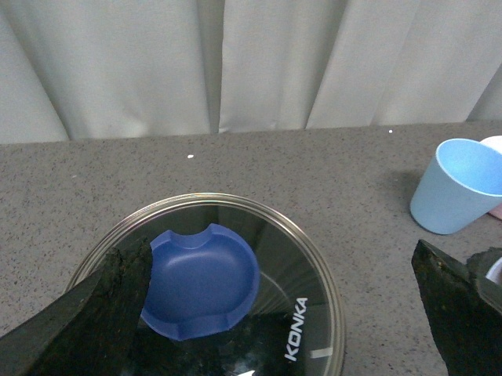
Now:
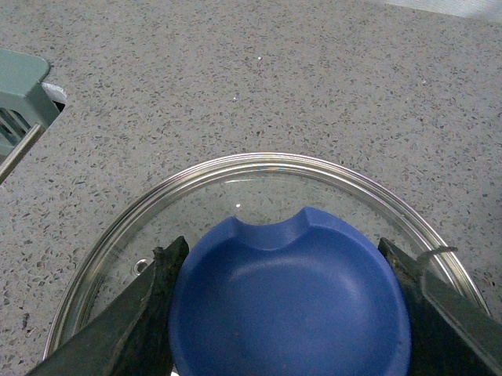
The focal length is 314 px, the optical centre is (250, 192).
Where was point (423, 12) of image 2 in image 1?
[109, 140]
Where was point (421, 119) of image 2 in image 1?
[81, 228]
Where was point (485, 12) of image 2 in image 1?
[147, 133]
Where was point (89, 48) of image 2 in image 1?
out of view
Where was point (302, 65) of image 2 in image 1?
[6, 210]
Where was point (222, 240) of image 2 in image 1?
moved
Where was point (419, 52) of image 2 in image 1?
[96, 175]
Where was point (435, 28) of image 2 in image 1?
[113, 152]
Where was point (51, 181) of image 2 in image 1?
out of view
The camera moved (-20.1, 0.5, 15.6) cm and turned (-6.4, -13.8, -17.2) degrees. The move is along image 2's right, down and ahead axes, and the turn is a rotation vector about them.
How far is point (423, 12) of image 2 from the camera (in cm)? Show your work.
Match in image 1: (109, 140)
Lens distortion: small
Without the rotation = (109, 140) rotated by (6.4, 13.8, 17.2) degrees = (214, 81)
Disparity in x = 214 − 423 = -209 px
Pixels from centre = 214 − 250 = -36 px
Depth = (focal length × move right − pixels from centre × move ahead) ÷ disparity = (314 × (-20.1) − (-36) × 15.6) ÷ (-209) = (-6311.4 − (-561.6)) ÷ (-209) = -5749.8 ÷ (-209) = 27.5 cm
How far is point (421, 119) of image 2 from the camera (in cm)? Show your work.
Match in image 1: (81, 228)
Lens distortion: small
Without the rotation = (81, 228) rotated by (6.4, 13.8, 17.2) degrees = (170, 155)
Disparity in x = 170 − 421 = -251 px
Pixels from centre = 170 − 250 = -80 px
Depth = (focal length × move right − pixels from centre × move ahead) ÷ disparity = (314 × (-20.1) − (-80) × 15.6) ÷ (-251) = (-6311.4 − (-1248)) ÷ (-251) = -5063.4 ÷ (-251) = 20.2 cm
